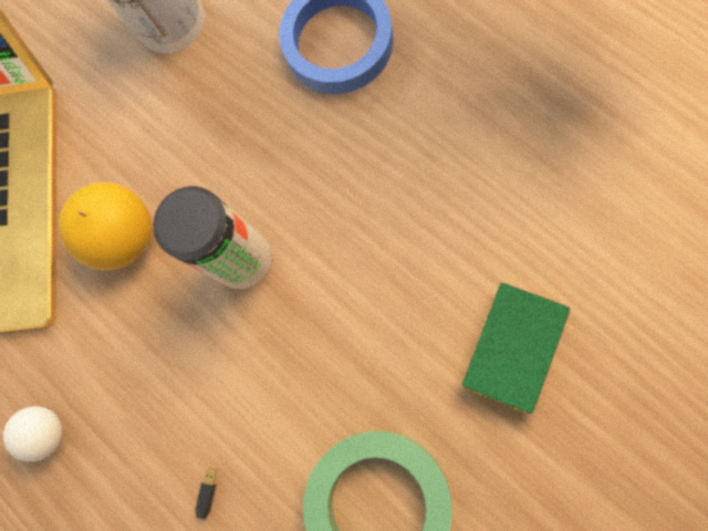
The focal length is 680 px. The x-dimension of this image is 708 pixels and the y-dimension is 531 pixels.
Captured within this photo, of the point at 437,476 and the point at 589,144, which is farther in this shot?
the point at 589,144

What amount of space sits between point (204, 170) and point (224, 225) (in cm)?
17.0

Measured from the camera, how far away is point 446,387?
558mm

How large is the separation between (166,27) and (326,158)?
187mm

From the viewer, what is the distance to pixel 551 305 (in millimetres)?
533

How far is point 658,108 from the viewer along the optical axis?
580 mm

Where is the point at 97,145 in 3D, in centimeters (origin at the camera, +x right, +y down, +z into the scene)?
(-24.1, -11.3, 64.4)

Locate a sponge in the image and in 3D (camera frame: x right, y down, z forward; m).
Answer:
(516, 347), at (0.126, 0.064, 0.530)

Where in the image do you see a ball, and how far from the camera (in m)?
[32, 434], 0.554 m

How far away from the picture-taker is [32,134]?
0.642 meters

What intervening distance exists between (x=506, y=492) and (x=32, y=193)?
1.612 feet

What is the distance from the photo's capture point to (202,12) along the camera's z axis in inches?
25.72

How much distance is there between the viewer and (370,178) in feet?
1.974

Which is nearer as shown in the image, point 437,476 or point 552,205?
point 437,476

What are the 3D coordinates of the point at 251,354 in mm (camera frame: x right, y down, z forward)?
(-88, 76, 585)

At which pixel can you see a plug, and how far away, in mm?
(206, 495), 555 mm

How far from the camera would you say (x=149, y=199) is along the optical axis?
0.626 metres

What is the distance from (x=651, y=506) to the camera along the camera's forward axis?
1.707 feet

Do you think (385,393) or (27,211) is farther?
(27,211)

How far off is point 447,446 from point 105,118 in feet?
1.420
